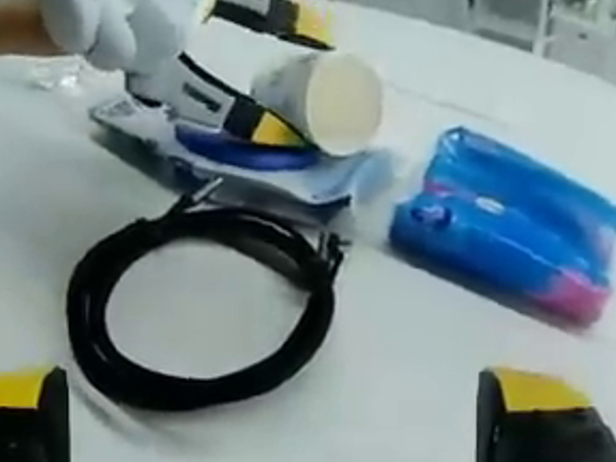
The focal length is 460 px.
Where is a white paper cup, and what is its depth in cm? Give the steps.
Location: (325, 91)
Edge pixels: (285, 62), (374, 130)
Size in pixels = √((374 − 285)² + (130 − 62)²) = 112 px
Real size ≈ 7.8 cm
Distance = focal length × real size ÷ size in pixels = 460 × 7.8 ÷ 112 = 32.0 cm
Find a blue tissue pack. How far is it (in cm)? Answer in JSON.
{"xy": [496, 218], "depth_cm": 23.2}
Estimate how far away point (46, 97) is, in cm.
41.0
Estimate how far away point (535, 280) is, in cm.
20.5
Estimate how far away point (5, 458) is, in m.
0.064
